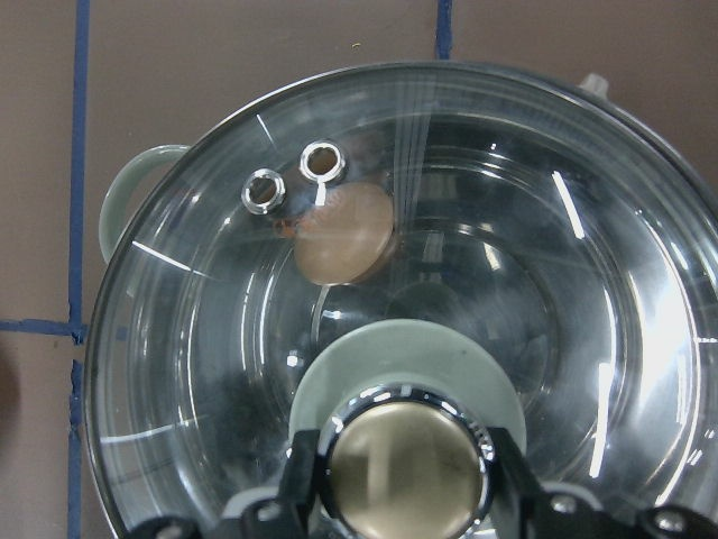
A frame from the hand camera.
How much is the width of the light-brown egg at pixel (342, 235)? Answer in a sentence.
The span of the light-brown egg at pixel (342, 235) from edge to edge is 56 millimetres.
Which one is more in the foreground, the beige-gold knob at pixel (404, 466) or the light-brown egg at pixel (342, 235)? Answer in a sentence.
Between the light-brown egg at pixel (342, 235) and the beige-gold knob at pixel (404, 466), the nearer to the camera turns out to be the beige-gold knob.
